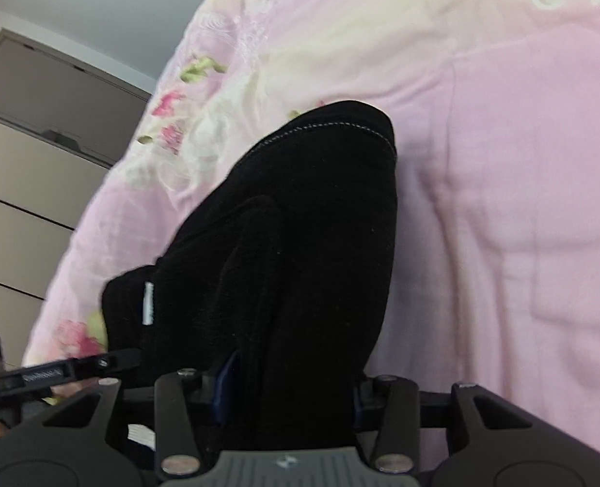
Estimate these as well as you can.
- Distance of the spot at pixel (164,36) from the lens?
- ~2331 mm.
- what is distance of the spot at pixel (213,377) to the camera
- ~99 mm.
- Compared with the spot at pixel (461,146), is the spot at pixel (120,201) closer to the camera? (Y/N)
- N.
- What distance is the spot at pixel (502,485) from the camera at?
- ~44 mm.
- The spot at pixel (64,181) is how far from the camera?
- ~1843 mm.
